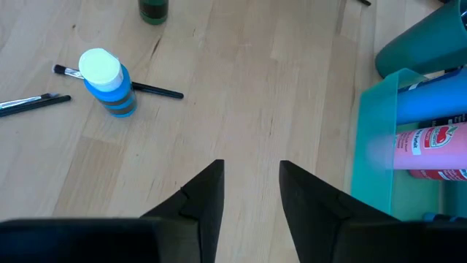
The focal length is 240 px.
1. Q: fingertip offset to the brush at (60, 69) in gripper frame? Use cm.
You'd move 19.0 centimetres to the left, 2.8 centimetres up and 15.6 centimetres forward.
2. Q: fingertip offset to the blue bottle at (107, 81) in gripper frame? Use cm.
You'd move 10.0 centimetres to the left, 2.9 centimetres up and 7.4 centimetres forward.
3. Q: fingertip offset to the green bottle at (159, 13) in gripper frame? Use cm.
You'd move 9.5 centimetres to the left, 8.6 centimetres up and 20.3 centimetres forward.
